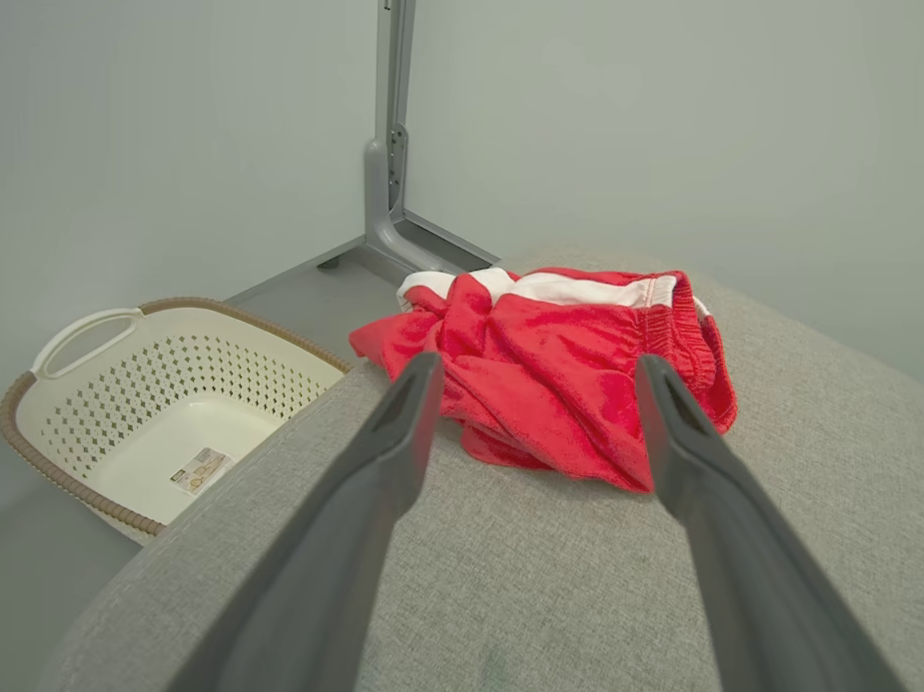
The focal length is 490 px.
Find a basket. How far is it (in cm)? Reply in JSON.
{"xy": [133, 422], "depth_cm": 57.0}
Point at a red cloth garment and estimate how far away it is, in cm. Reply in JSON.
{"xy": [541, 336], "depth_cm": 27.7}
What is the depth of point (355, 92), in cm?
69.3
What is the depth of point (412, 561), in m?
0.208
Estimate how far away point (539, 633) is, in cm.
19.5
